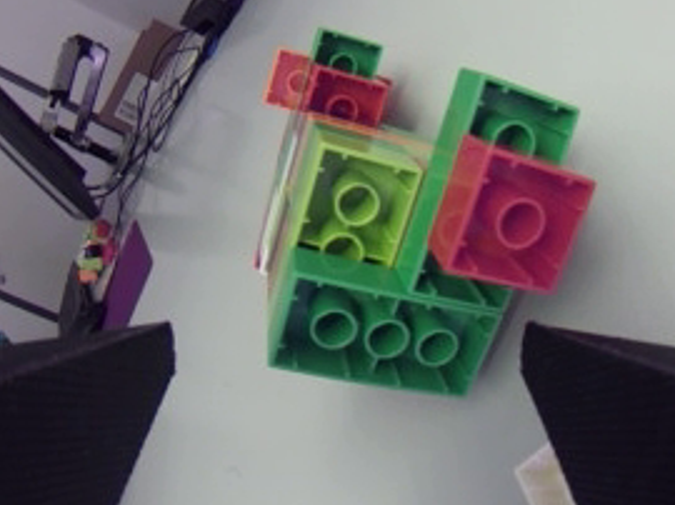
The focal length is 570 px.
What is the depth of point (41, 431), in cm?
6.1
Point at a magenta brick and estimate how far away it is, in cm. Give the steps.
Pixel: (513, 206)
Edge pixels: (487, 280), (529, 158)
Apparent size = sqrt((529 - 487)**2 + (280 - 158)**2) = 129 px
Real size ~ 3.1 cm
Depth = focal length * real size / apparent size = 570 * 3.1 / 129 = 13.7 cm
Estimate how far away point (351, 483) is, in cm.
20.9
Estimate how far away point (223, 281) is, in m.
0.42
